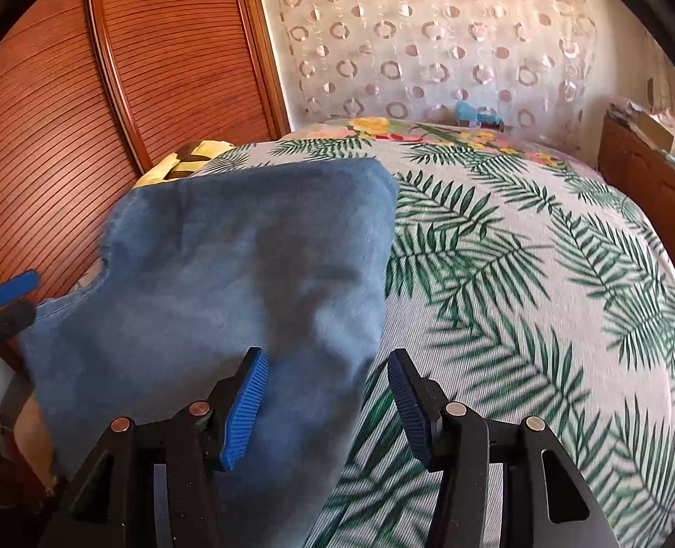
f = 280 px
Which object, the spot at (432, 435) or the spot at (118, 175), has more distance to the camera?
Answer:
The spot at (118, 175)
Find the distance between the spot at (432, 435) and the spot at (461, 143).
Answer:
1.242m
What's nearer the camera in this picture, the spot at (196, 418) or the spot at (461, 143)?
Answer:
The spot at (196, 418)
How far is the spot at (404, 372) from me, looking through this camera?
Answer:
0.096m
